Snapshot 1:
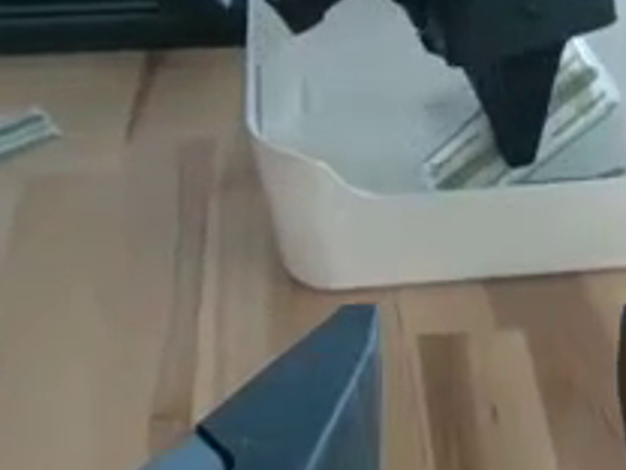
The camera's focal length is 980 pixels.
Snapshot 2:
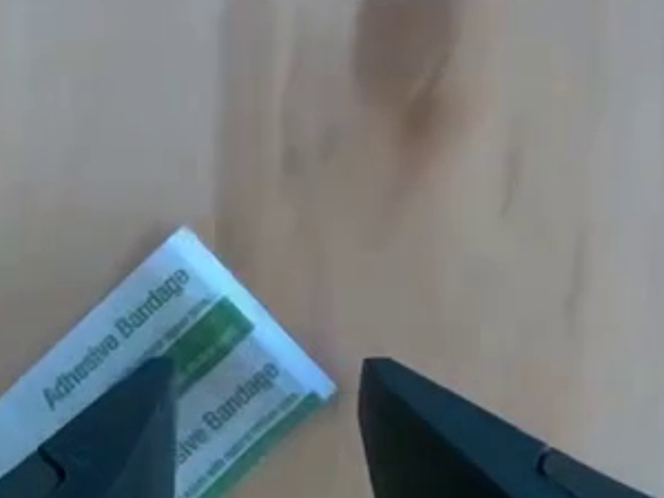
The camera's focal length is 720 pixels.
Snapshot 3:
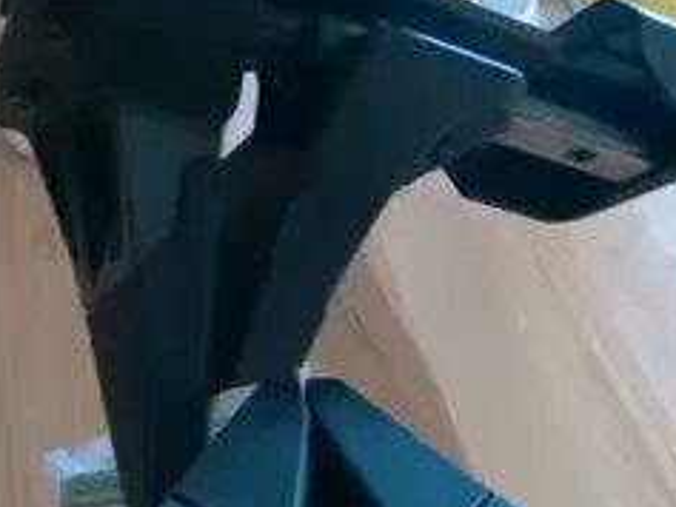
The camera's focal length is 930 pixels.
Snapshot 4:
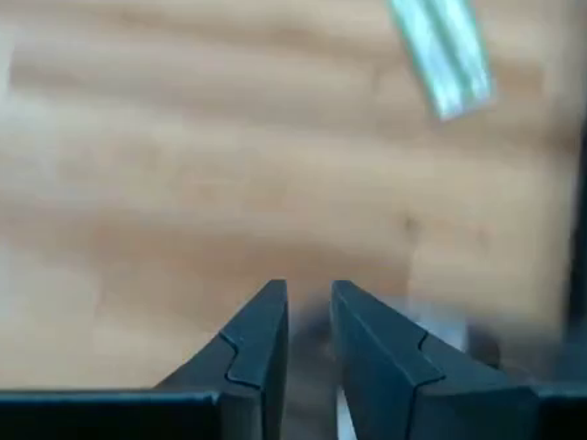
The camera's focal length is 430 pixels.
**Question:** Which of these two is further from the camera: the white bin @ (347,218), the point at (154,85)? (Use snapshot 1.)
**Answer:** point at (154,85)

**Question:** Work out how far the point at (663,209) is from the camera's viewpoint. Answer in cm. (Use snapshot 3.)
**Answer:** 43.6

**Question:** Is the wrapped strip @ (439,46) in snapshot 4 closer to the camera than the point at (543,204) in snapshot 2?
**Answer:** nope

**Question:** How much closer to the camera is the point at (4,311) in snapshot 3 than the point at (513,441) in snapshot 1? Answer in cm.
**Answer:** 8.2

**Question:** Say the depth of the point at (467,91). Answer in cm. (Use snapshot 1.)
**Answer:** 50.2

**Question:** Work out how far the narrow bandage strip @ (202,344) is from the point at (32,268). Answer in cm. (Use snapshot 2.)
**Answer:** 2.9

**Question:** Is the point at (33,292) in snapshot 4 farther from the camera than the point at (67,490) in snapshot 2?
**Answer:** yep

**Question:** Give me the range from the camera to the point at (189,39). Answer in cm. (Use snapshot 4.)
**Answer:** 24.6

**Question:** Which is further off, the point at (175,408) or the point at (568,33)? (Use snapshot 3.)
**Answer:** point at (568,33)

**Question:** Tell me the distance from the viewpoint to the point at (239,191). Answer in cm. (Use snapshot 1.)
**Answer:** 47.0

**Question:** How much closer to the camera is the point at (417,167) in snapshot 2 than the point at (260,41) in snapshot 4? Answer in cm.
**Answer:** 12.8

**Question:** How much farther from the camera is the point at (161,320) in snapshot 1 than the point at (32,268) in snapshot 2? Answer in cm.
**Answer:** 30.9

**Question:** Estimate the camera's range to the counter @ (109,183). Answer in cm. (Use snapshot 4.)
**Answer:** 23.8

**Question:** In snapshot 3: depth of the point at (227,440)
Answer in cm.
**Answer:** 8.7

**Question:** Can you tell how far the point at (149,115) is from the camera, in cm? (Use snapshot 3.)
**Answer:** 12.5

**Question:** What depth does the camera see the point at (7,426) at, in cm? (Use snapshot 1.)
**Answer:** 38.0

